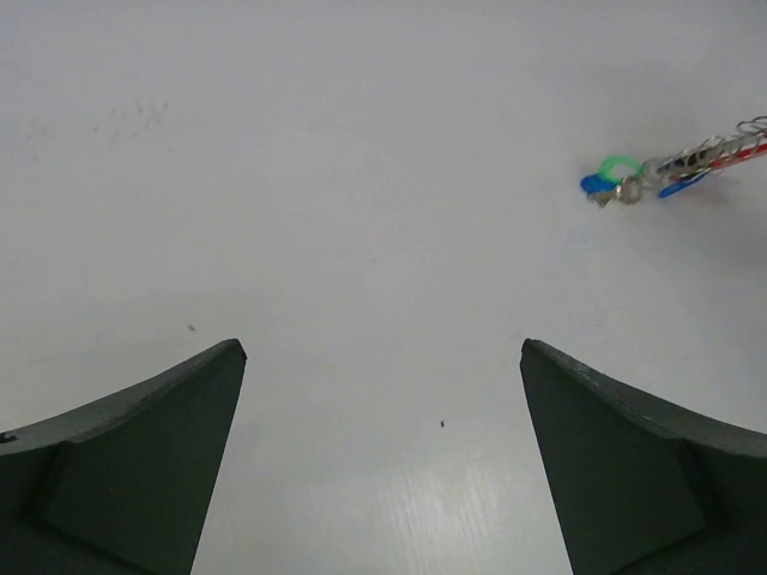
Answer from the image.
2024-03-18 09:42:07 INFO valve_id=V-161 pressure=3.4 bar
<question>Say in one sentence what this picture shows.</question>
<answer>An open gripper faces a nearly empty whitish surface, with one colourful, partly metallic item at the right edge.</answer>
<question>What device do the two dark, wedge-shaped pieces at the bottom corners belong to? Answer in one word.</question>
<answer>Gripper</answer>
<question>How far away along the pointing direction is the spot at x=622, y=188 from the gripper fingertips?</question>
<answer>The spot at x=622, y=188: 26 centimeters.</answer>
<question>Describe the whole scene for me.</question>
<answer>The view looks onto a mostly bare, pale surface with a few dark specks and faint scuffs. Two dark gripper fingers reach in from the bottom corners. At the upper right, partly cut off by the edge, is a slim item with metal wire loops and blue, green and red parts.</answer>
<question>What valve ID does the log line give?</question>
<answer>V-161</answer>
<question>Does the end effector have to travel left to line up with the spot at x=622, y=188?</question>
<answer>no</answer>
